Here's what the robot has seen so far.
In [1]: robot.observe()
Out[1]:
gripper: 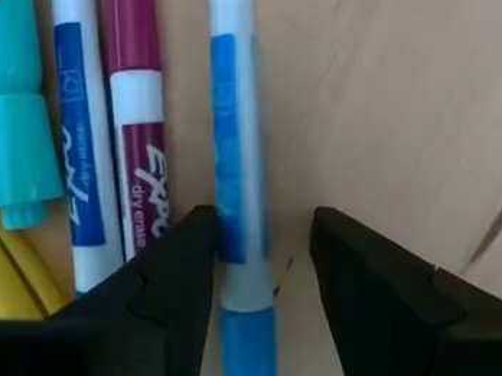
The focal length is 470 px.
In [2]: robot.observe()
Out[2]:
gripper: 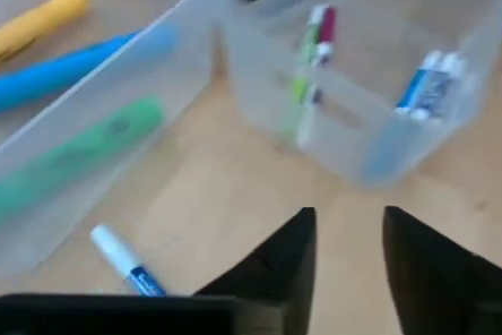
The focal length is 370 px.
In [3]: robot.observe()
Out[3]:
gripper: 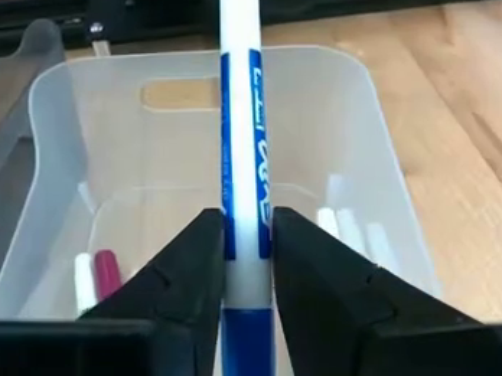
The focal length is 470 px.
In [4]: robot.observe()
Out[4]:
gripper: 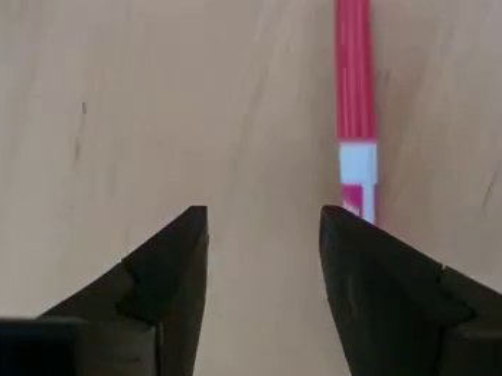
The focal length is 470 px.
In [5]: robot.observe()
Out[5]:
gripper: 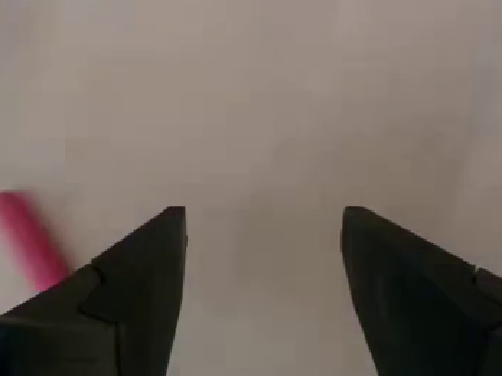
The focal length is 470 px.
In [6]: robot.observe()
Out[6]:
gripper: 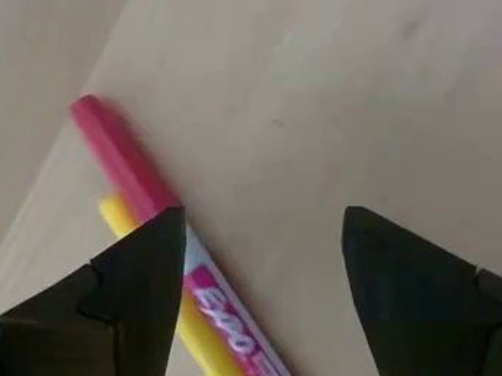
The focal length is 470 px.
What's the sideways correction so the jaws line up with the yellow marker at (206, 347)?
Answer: Maybe 1.0 centimetres to the left.
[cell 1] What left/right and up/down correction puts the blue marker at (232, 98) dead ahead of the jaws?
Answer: The offset is 0.5 centimetres to the left and 3.0 centimetres up.
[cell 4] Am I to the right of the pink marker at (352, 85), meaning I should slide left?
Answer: No
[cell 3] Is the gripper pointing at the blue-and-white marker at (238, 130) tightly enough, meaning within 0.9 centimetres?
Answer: No
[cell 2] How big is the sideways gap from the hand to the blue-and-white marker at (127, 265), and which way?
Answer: 10.0 centimetres to the left or so.
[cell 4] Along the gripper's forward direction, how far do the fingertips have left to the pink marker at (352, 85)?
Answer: Estimated 4.3 centimetres.
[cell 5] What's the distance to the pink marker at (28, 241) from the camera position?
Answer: 15.9 centimetres from the camera.
